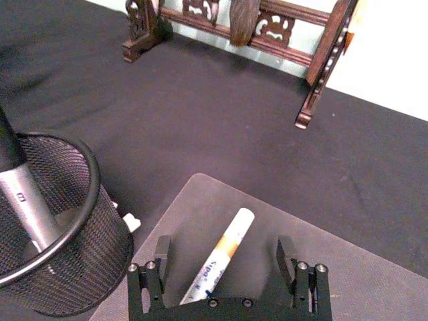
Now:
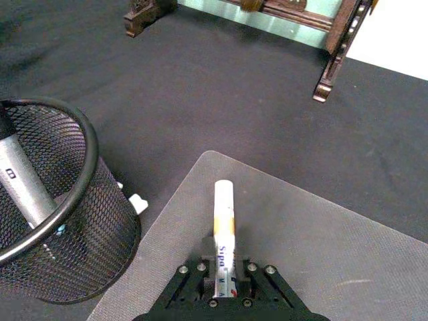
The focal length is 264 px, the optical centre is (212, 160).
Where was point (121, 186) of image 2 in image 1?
[116, 205]
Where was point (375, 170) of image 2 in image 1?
[348, 193]
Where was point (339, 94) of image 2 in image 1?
[318, 122]
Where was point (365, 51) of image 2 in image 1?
[343, 82]
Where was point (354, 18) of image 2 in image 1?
[330, 58]
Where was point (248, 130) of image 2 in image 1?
[235, 155]
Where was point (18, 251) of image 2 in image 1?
[32, 267]
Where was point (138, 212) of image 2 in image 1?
[131, 230]
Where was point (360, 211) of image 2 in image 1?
[333, 232]
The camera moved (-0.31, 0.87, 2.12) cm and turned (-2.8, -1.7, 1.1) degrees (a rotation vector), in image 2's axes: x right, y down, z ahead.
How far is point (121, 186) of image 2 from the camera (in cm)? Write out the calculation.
Same point in image 1: (116, 205)
Lens distortion: small
Corrected for the turn = (116, 205) rotated by (2.8, 1.7, -1.1) degrees = (126, 193)
Shift in y = 193 − 186 = 7 px, too small to triangulate
Depth ≈ 21.3 cm
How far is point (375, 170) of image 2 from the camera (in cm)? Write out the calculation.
Same point in image 1: (348, 193)
Lens distortion: small
Corrected for the turn = (348, 193) rotated by (2.8, 1.7, -1.1) degrees = (358, 178)
Shift in x = 358 − 375 = -17 px
Pixels from centre = 358 − 212 = 146 px
Depth = (focal length × move right − pixels from centre × move ahead) / shift = (264 × (-0.31) − 146 × 2.12) / (-17) = (-81.84 − 309.52) / (-17) = -391.36 / (-17) = 23.0 cm
